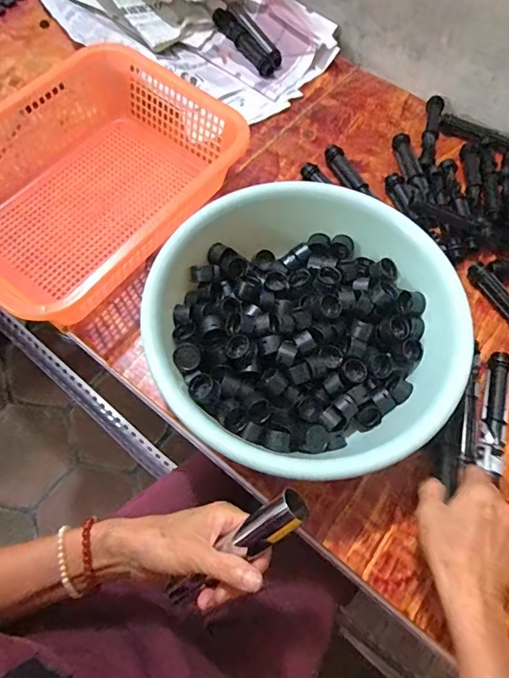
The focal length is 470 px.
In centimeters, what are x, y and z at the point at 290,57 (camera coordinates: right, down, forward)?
(5.6, -43.1, 70.7)

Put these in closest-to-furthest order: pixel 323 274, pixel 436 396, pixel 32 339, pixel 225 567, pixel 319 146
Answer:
1. pixel 225 567
2. pixel 436 396
3. pixel 323 274
4. pixel 319 146
5. pixel 32 339

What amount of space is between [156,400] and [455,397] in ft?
0.967

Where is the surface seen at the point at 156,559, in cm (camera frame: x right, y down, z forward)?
(-7.4, 16.6, 35.7)

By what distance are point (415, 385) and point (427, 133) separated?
400 mm

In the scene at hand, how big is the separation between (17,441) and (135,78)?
0.877 m

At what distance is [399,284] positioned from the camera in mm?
515

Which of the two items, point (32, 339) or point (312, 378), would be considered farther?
point (32, 339)

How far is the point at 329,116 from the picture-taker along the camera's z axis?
68.9 cm

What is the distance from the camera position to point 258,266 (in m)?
0.536

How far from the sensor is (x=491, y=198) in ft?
2.004

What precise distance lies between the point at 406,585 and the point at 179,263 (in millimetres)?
373

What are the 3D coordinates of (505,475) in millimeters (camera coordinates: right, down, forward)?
(255, 139, 478)

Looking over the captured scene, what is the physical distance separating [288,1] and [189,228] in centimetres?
51.6

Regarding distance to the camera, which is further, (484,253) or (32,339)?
(32,339)

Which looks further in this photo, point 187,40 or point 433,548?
point 187,40

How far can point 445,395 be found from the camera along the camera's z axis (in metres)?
0.409

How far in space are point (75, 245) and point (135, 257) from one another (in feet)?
0.301

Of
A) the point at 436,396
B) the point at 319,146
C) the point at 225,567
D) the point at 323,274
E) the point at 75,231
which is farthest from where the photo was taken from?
the point at 319,146

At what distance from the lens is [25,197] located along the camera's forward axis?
1.882ft

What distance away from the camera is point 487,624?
329 millimetres

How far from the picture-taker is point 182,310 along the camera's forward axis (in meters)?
0.471

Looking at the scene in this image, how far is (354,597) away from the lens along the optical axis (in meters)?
1.009
